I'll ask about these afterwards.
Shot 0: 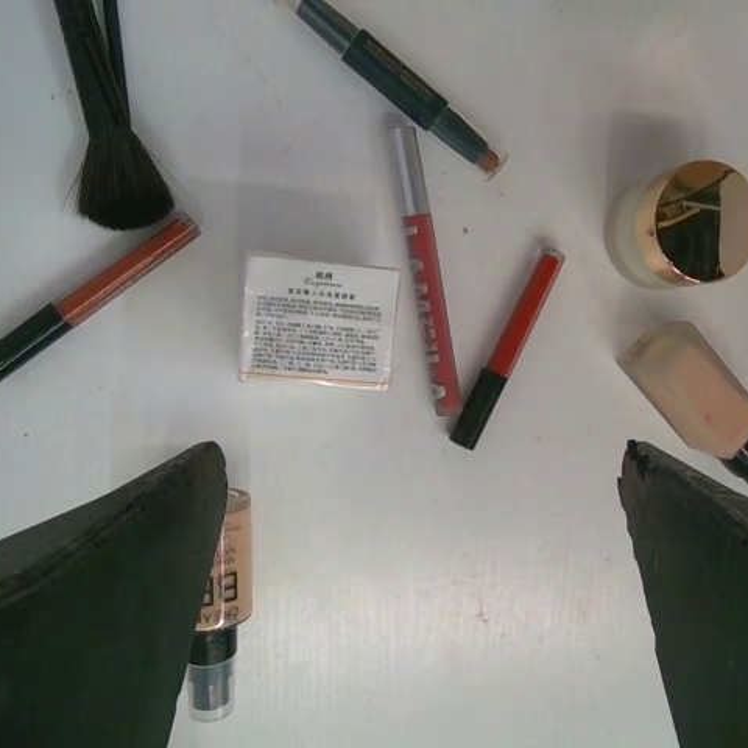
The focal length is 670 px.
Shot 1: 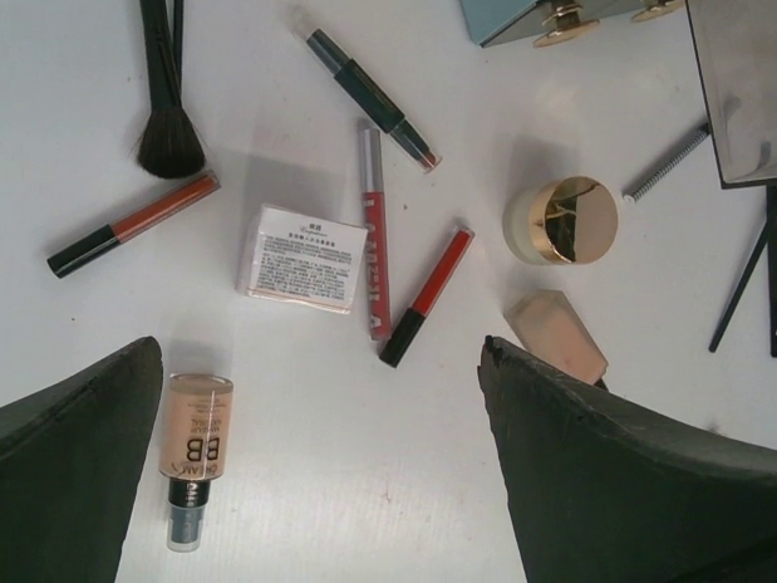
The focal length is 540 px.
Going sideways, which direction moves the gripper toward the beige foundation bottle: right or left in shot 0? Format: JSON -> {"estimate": "right"}
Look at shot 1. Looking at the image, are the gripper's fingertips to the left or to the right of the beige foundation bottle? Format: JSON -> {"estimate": "right"}
